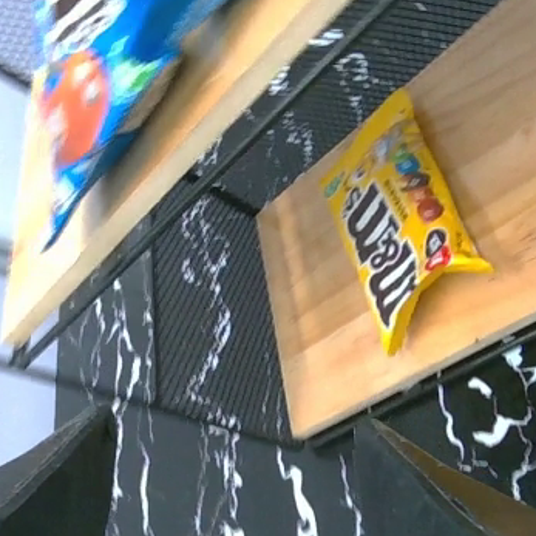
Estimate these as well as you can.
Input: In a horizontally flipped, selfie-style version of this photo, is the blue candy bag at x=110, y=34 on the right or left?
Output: Right
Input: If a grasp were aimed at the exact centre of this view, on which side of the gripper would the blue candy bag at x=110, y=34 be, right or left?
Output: Left
